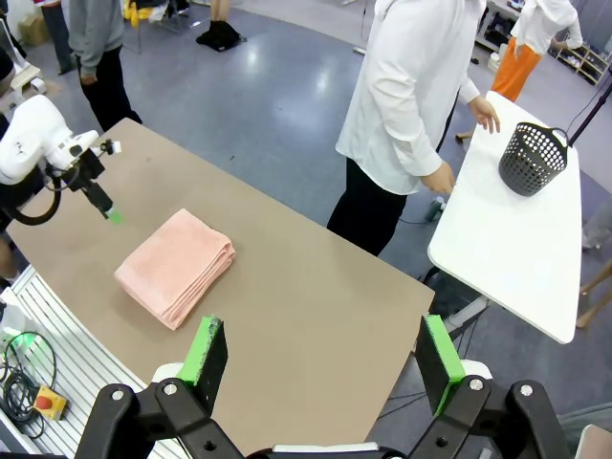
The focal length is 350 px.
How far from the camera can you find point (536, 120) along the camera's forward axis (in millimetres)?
1448

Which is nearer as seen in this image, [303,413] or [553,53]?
[303,413]

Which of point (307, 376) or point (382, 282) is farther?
point (382, 282)

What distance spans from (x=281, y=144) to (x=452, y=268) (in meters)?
1.654

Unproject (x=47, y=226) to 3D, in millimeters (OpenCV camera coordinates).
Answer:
(-792, -27, 836)

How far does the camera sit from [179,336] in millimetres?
741

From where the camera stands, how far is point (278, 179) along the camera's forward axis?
214.7 centimetres

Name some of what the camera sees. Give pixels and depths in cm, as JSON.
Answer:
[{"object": "towel", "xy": [177, 265], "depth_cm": 77.0}]

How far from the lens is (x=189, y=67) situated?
269.6 centimetres

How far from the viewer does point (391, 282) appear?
877mm

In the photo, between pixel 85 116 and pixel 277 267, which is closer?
pixel 277 267

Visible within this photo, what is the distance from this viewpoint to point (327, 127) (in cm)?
243.9

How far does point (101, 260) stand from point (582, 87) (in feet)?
21.268

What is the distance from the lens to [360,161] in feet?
3.314

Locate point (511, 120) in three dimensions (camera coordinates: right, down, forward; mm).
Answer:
(971, -546, 1392)

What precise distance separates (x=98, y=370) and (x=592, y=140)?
4.963m

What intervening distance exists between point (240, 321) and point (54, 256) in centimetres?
58.0

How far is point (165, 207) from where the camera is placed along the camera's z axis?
3.006 ft
